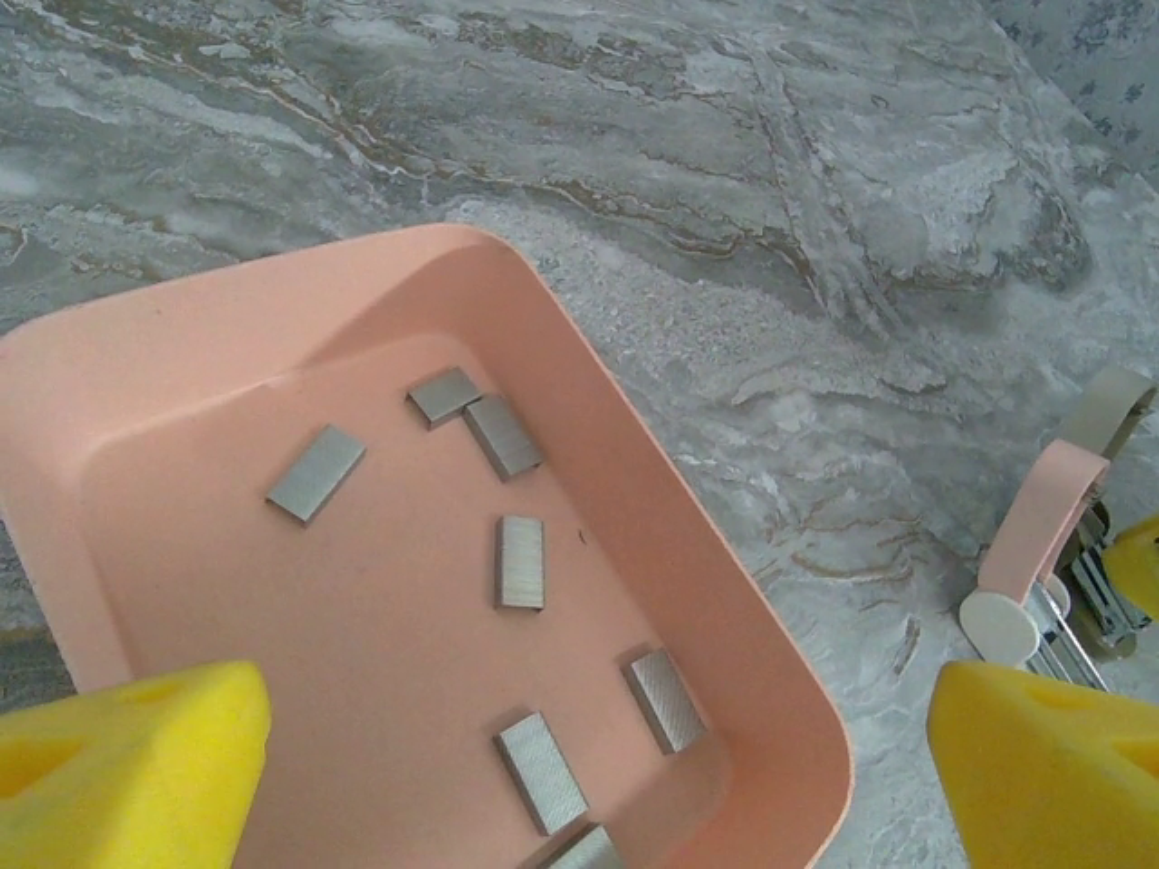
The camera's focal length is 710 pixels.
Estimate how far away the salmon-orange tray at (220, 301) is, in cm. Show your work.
Physical size ≈ 15.5 cm
Opposite edges: (17, 546), (727, 546)
Apparent size = 727 − 17 = 710 px
Distance from the camera = focal length × physical size / apparent size = 710 × 15.5 / 710 = 15.5 cm
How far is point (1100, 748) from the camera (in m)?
0.066
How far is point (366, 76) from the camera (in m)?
0.276
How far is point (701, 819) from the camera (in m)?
0.188
